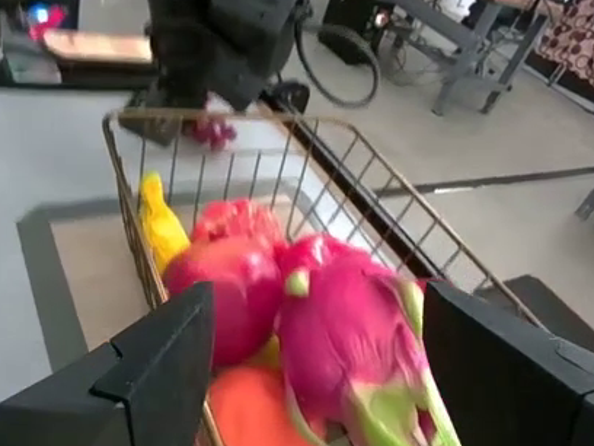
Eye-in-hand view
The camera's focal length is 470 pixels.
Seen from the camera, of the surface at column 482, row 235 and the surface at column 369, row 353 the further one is the surface at column 482, row 235.
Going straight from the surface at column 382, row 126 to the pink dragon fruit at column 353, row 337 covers 269.6 cm.
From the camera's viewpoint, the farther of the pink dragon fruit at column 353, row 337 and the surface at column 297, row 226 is the surface at column 297, row 226.
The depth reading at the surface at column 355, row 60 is 345.6 cm.
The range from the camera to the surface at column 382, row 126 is 280.4 cm.
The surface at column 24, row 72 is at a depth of 51.5 cm.
